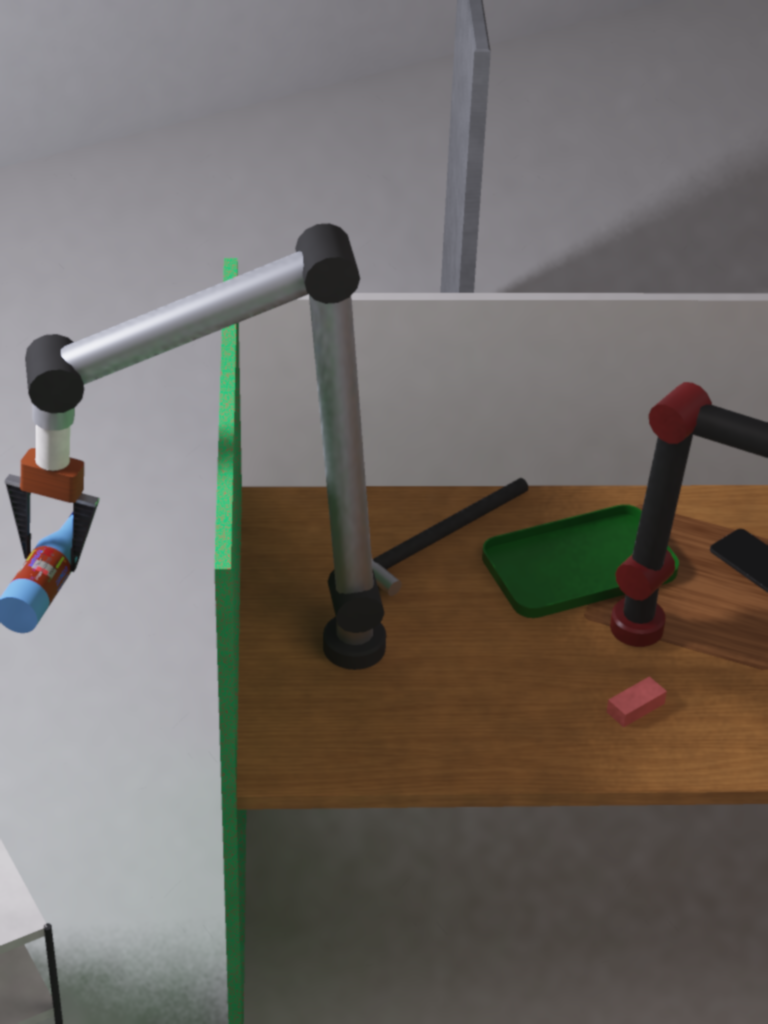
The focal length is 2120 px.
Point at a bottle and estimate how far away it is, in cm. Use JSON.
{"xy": [37, 581], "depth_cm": 279.9}
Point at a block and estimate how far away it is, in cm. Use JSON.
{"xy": [636, 701], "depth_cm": 298.8}
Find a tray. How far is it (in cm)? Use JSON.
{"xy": [564, 560], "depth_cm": 324.1}
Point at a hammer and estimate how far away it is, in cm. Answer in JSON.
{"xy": [440, 532], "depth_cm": 325.5}
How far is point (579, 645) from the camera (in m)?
3.106
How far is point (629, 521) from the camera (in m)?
3.314
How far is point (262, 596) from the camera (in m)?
3.166
